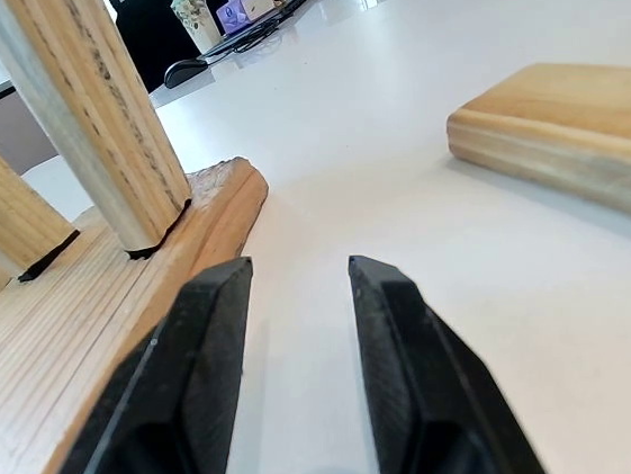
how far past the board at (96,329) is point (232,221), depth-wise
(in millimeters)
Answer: about 51 millimeters
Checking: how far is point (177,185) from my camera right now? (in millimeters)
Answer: about 183 millimeters
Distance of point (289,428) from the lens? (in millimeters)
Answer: about 99 millimeters
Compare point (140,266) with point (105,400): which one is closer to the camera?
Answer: point (105,400)
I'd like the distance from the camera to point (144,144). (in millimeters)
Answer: about 167 millimeters
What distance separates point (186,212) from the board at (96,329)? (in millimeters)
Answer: about 74 millimeters
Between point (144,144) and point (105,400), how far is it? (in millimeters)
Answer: about 138 millimeters
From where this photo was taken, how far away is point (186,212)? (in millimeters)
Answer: about 184 millimeters
